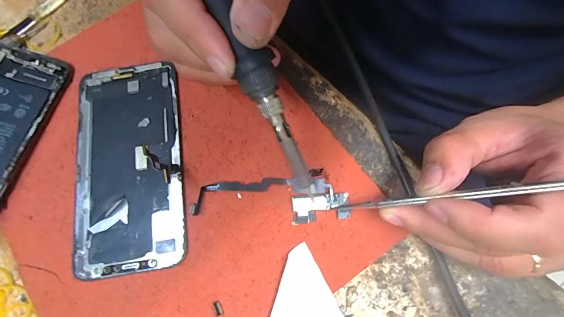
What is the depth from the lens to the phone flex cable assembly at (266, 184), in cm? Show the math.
Edge pixels: (190, 212), (344, 193)
Physical span across the line of sight ≈ 9.5 cm
Apparent span = √((344 - 190)² + (212 - 193)²) = 155 px
Focal length ≈ 310 px
Depth = focal length × physical span / apparent span = 310 × 9.5 / 155 = 19.0 cm
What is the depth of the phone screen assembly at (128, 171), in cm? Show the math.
Edge pixels: (127, 66), (126, 275)
Physical span across the line of sight ≈ 13.5 cm
Apparent span = √((127 - 126)² + (275 - 66)²) = 209 px
Depth = focal length × physical span / apparent span = 310 × 13.5 / 209 = 20.0 cm
